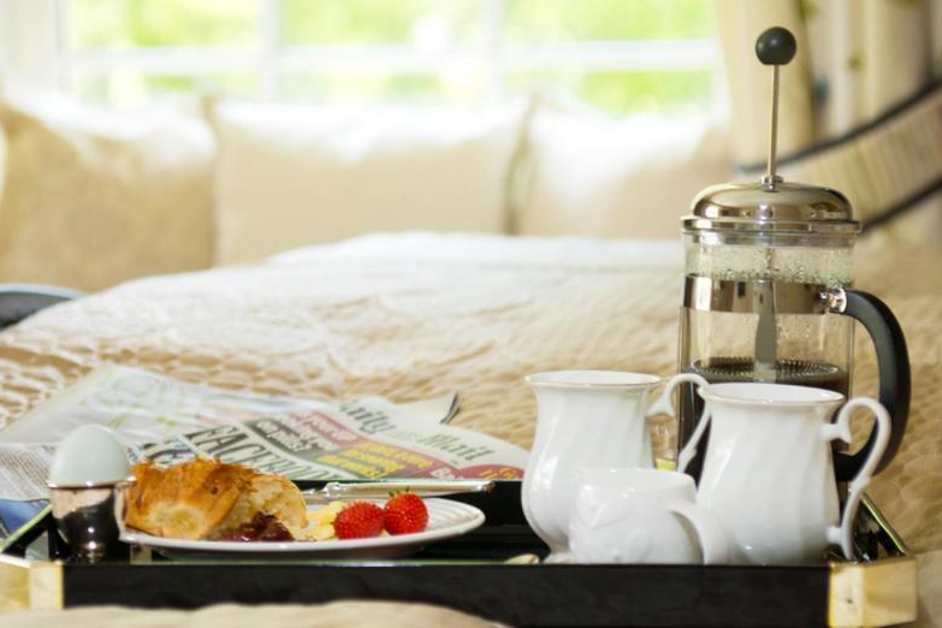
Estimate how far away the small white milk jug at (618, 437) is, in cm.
142.1
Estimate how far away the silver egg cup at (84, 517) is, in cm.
139.1
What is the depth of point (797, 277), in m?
1.51
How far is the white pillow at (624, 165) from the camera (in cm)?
364.1
